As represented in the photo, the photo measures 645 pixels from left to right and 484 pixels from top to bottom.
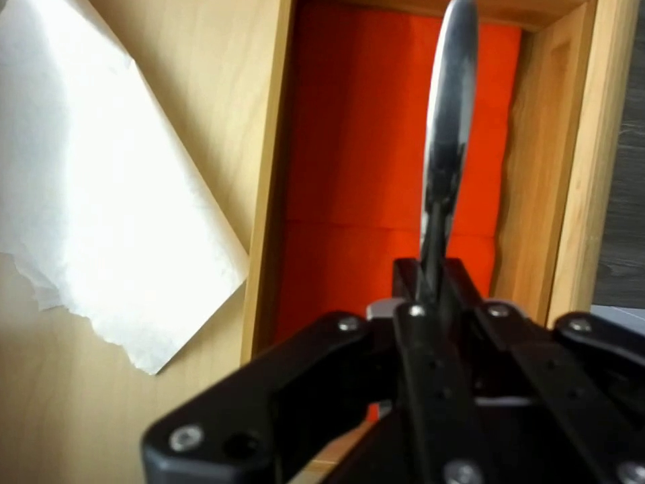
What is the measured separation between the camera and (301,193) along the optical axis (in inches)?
11.48

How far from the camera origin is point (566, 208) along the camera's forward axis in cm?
24.6

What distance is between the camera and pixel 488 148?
11.44 inches

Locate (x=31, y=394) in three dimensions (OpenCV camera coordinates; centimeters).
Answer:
(-17.8, 9.4, 31.0)

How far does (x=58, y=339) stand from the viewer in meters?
0.31

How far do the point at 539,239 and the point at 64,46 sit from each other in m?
0.28

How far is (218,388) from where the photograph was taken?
98mm

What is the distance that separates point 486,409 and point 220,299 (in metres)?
0.22

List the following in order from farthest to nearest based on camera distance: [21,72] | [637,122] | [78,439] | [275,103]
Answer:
1. [637,122]
2. [78,439]
3. [21,72]
4. [275,103]

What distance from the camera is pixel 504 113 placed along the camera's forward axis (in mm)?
289

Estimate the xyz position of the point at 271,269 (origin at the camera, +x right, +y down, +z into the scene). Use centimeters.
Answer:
(-2.8, 1.5, 27.4)

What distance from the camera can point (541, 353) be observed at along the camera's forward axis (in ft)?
0.33

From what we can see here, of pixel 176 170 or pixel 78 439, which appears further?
pixel 78 439

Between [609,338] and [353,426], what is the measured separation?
64 mm

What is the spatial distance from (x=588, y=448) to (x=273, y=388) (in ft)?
0.18

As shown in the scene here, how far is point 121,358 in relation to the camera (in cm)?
30.9

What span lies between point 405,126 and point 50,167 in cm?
20.7

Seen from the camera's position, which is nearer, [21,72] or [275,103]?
[275,103]

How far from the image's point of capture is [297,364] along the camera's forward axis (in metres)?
0.10

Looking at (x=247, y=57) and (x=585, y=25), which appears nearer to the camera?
(x=585, y=25)

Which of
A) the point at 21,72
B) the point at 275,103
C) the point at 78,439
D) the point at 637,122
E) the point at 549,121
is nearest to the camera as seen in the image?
the point at 275,103

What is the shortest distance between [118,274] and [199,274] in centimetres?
4.9

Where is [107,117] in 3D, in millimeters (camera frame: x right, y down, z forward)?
(-122, -71, 286)
